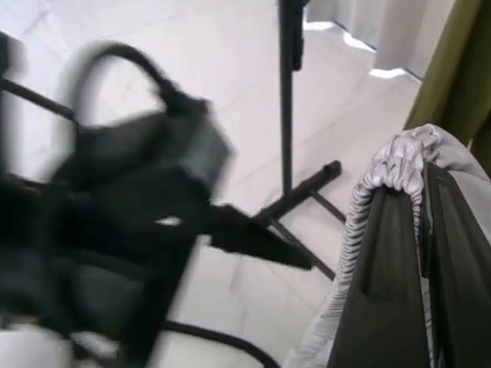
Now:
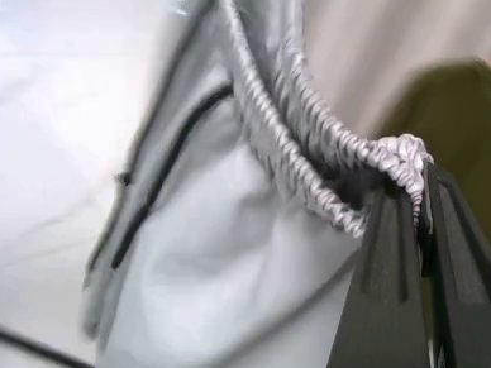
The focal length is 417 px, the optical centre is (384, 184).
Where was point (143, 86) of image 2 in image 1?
[191, 48]
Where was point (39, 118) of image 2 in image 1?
[106, 104]
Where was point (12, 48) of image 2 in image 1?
[63, 42]
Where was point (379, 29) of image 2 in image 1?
out of view
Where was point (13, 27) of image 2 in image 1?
[58, 20]
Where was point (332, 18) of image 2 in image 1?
out of view
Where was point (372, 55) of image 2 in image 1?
out of view
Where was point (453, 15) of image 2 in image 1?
out of view
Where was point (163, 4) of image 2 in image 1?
out of view
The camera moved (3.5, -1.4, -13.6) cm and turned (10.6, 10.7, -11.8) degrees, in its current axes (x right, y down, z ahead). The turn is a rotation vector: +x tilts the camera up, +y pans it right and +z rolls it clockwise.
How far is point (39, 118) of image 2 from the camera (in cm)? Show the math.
In image 1: (106, 104)
Lens distortion: too large to triangulate
Depth ≈ 123.9 cm
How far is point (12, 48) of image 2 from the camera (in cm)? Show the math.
In image 1: (63, 42)
Lens distortion: too large to triangulate
Depth ≈ 136.6 cm
